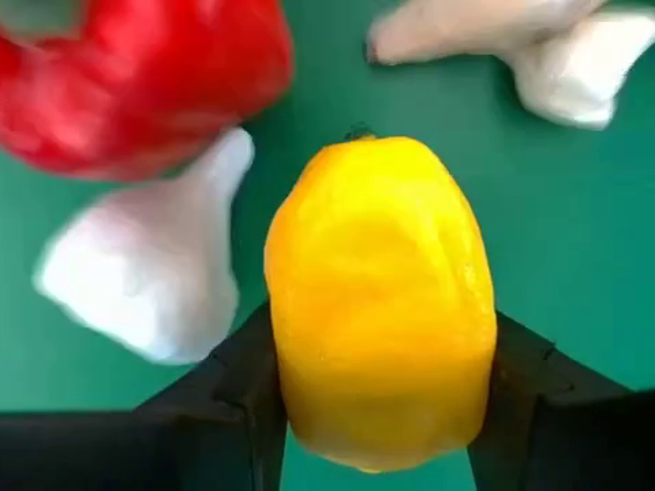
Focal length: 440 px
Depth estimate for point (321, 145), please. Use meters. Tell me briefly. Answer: Approximately 0.145 metres.
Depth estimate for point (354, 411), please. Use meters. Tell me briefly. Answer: Approximately 0.075 metres.
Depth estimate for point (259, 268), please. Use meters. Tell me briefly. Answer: Approximately 0.152 metres.
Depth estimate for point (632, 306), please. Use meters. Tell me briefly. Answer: Approximately 0.156 metres.
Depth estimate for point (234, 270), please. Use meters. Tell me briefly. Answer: Approximately 0.152 metres.
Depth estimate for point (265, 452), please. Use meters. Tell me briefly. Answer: Approximately 0.072 metres.
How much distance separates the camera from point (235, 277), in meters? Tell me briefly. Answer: 0.152 metres.
